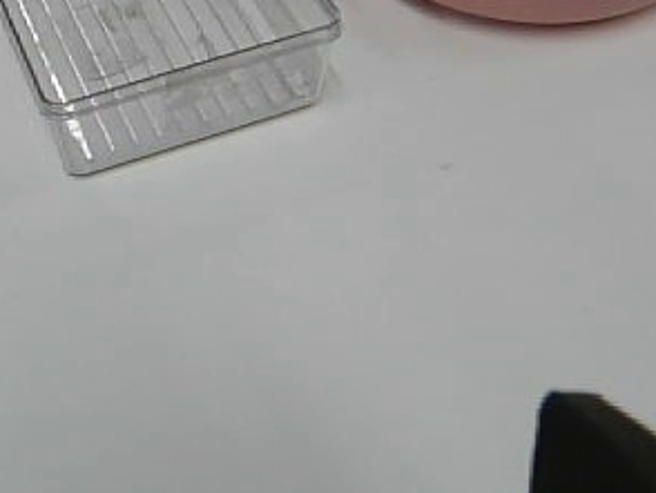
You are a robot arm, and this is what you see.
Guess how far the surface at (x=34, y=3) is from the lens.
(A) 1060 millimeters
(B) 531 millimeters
(B) 531 millimeters
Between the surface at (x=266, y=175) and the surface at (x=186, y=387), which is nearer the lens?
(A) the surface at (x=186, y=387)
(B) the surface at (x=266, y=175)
(A) the surface at (x=186, y=387)
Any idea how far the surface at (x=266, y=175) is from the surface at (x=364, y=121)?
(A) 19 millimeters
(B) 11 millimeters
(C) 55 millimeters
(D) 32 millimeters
(C) 55 millimeters
